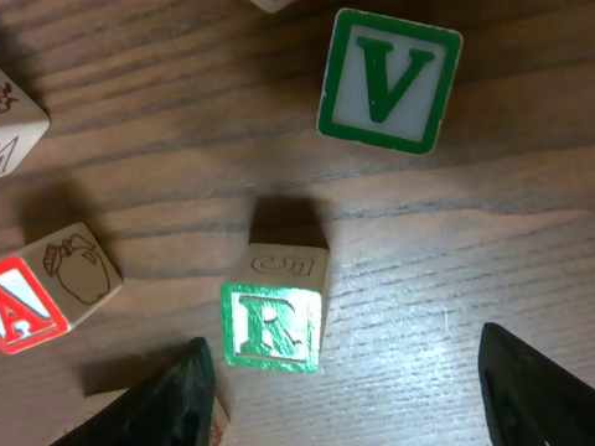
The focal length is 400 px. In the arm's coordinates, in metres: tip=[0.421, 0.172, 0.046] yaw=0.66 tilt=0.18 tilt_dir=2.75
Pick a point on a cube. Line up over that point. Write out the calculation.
Cube: at (278, 284)
Spot straight below the gripper: (349, 277)
Offset right in the image ~ -0.019 m
Offset up in the image ~ 0.010 m
Image right, in the arm's axes = (cos(yaw), sin(yaw)) = (cos(0.66), sin(0.66)) = (0.790, 0.613)
Image up, in the arm's axes = (-sin(yaw), cos(yaw)) = (-0.613, 0.790)
Move = offset right * image right + offset up * image up = -0.019 * (0.790, 0.613) + 0.010 * (-0.613, 0.790) = (-0.021, -0.004) m
Target = tip + move = (0.421, 0.172) + (-0.021, -0.004) = (0.400, 0.168) m
Length of the move = sqrt((-0.021)**2 + (-0.004)**2) = 0.021 m
Lined up before moving (within 0.02 m)? 0.021 >= 0.02, so no
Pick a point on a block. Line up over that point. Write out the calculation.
Block: at (32, 295)
Spot straight below the gripper: (349, 277)
Offset right in the image ~ -0.097 m
Offset up in the image ~ 0.003 m
Image right, in the arm's axes = (cos(yaw), sin(yaw)) = (cos(0.66), sin(0.66)) = (0.790, 0.613)
Image up, in the arm's axes = (-sin(yaw), cos(yaw)) = (-0.613, 0.790)
Move = offset right * image right + offset up * image up = -0.097 * (0.790, 0.613) + 0.003 * (-0.613, 0.790) = (-0.078, -0.057) m
Target = tip + move = (0.421, 0.172) + (-0.078, -0.057) = (0.343, 0.115) m
Length of the move = sqrt((-0.078)**2 + (-0.057)**2) = 0.097 m
Lined up before moving (within 0.02 m)? 0.097 >= 0.02, so no
